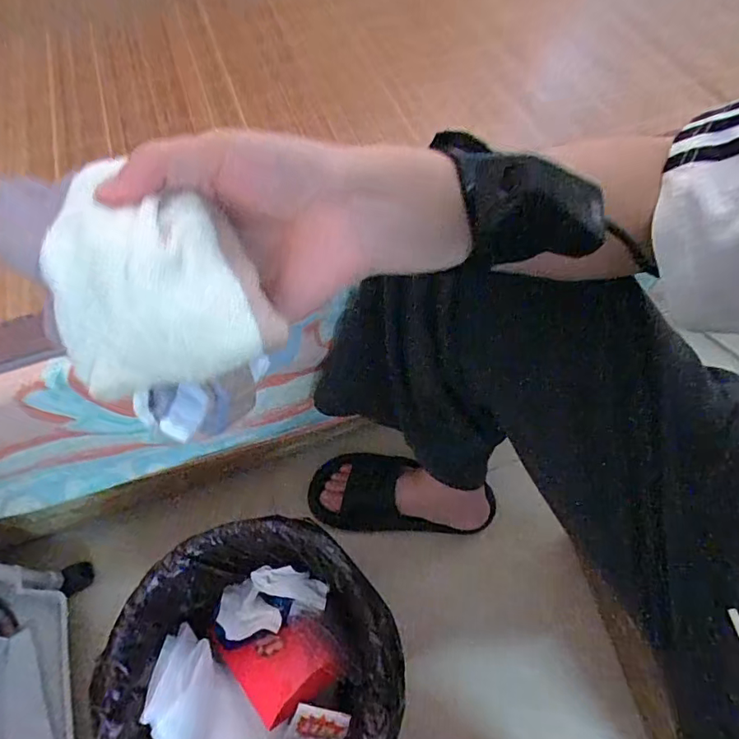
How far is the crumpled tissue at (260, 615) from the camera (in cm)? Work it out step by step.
Opposite edges: (220, 629), (322, 581)
Real size ≈ 12.0 cm
Apparent size = sqrt((322 - 220)^2 + (629 - 581)^2) = 113 px
Focal length ≈ 500 px
Distance = focal length * real size / apparent size = 500 * 12.0 / 113 = 53.1 cm
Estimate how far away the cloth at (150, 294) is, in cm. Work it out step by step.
Opposite edges: (87, 164), (184, 383)
Real size ≈ 9.9 cm
Apparent size = sqrt((184 - 87)^2 + (383 - 164)^2) = 240 px
Distance = focal length * real size / apparent size = 500 * 9.9 / 240 = 20.6 cm
